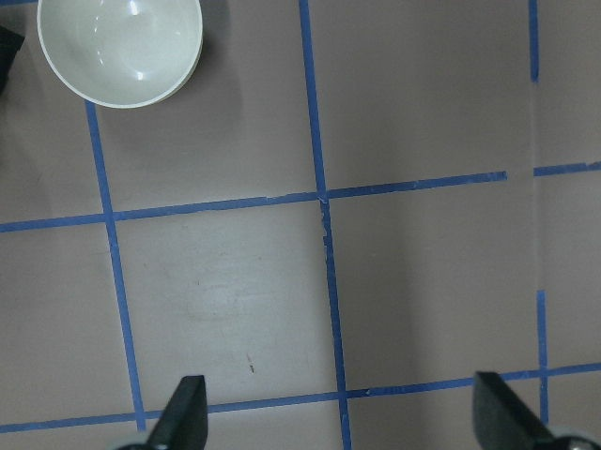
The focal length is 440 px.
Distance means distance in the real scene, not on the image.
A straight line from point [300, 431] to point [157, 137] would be 381 mm long.
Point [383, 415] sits 520 mm from the camera.
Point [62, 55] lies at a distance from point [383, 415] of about 521 mm.
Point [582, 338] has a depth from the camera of 512 mm.
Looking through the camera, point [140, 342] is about 505 mm away.
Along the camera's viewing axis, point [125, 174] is 481 mm out.
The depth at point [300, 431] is 521 mm.
